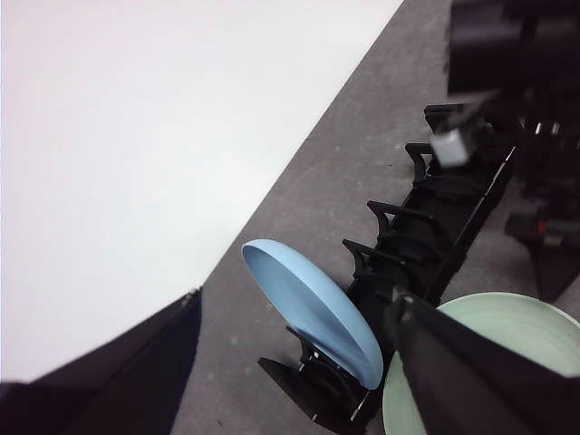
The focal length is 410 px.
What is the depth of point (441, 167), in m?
0.543
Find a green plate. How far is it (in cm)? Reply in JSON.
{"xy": [522, 323], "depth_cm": 39.5}
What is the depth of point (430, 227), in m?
0.491
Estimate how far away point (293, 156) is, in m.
0.892
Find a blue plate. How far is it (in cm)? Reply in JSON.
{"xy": [311, 305], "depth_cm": 50.3}
